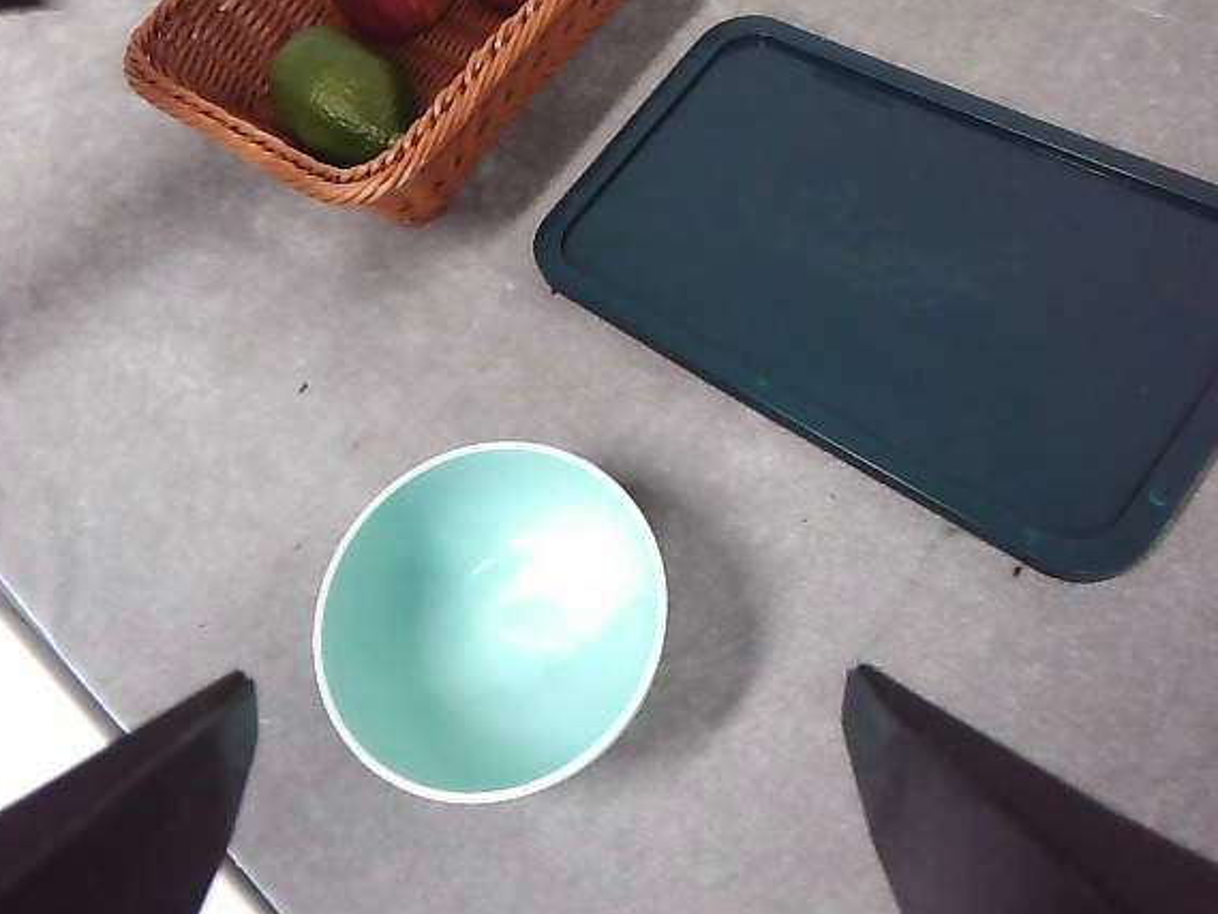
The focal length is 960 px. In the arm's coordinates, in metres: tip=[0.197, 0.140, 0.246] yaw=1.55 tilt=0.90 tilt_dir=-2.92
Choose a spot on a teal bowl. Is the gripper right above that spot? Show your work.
Teal bowl: at (493, 608)
Where the gripper would land: (745, 879)
Gap right in the image ≈ -0.086 m
Gap up in the image ≈ 0.096 m
Image right, in the arm's axes = (cos(yaw), sin(yaw)) = (cos(1.55), sin(1.55)) = (0.021, 1.000)
Image up, in the arm's axes = (-sin(yaw), cos(yaw)) = (-1.000, 0.021)
Move = gap right × image right + gap up × image up = -0.086 × (0.021, 1.000) + 0.096 × (-1.000, 0.021) = (-0.098, -0.084) m
Target = tip + move = (0.197, 0.140) + (-0.098, -0.084) = (0.099, 0.056) m
Length of the move = √((-0.098)² + (-0.084)²) = 0.129 m
Lined up (within 0.02 m)? 0.129 ≥ 0.02, so no
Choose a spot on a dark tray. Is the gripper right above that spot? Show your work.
Dark tray: at (957, 290)
Where the gripper would land: (745, 879)
Gap right in the image ≈ 0.101 m
Gap up in the image ≈ 0.208 m
Image right, in the arm's axes = (cos(yaw), sin(yaw)) = (cos(1.55), sin(1.55)) = (0.021, 1.000)
Image up, in the arm's axes = (-sin(yaw), cos(yaw)) = (-1.000, 0.021)
Move = gap right × image right + gap up × image up = 0.101 × (0.021, 1.000) + 0.208 × (-1.000, 0.021) = (-0.206, 0.105) m
Target = tip + move = (0.197, 0.140) + (-0.206, 0.105) = (-0.009, 0.245) m
Length of the move = √((-0.206)² + 0.105²) = 0.231 m
Lined up (within 0.02 m)? 0.231 ≥ 0.02, so no
